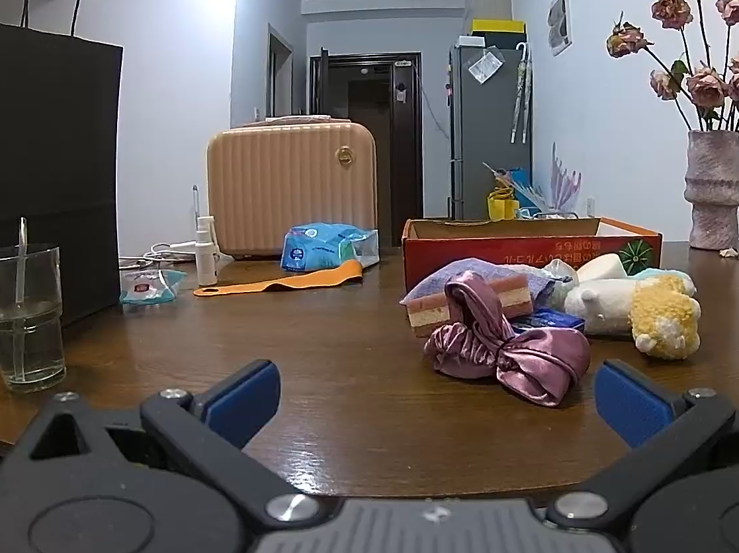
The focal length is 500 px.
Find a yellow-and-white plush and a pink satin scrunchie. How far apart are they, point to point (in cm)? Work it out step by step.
Yellow-and-white plush: at (663, 321), depth: about 35.2 cm
Pink satin scrunchie: at (508, 354), depth: about 32.4 cm
Offset in the image plane: about 12.8 cm
Depth offset = 35.2 - 32.4 = 2.8 cm
Distance = sqrt(offset in the image plane^2 + depth offset^2) = sqrt(12.8^2 + 2.8^2) = 13.1 cm
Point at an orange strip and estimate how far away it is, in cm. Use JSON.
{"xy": [280, 283], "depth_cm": 62.8}
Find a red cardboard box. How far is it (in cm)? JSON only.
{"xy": [531, 243], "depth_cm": 57.9}
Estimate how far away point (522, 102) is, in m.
3.333
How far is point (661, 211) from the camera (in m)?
1.560
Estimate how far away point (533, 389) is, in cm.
31.1
